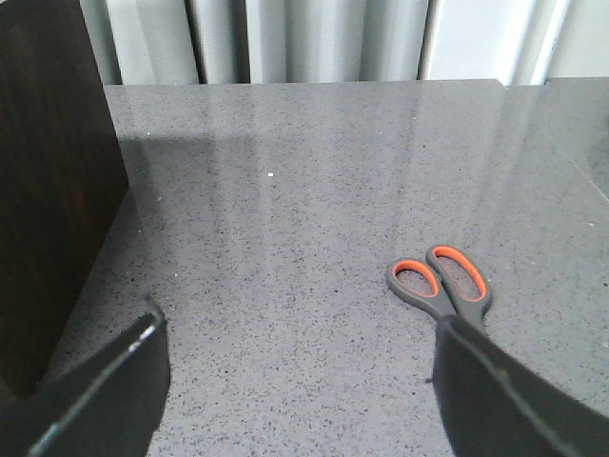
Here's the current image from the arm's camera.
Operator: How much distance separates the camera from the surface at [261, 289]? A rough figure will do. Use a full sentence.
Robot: The surface at [261, 289] is at a depth of 38 centimetres.
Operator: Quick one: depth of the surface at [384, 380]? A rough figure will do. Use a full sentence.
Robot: The camera is separated from the surface at [384, 380] by 32 centimetres.
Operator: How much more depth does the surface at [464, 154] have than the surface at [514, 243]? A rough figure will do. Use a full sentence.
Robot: The surface at [464, 154] is more remote from the camera than the surface at [514, 243] by 12 centimetres.
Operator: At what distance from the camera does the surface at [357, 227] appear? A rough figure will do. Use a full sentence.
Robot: The z-distance from the camera to the surface at [357, 227] is 45 centimetres.
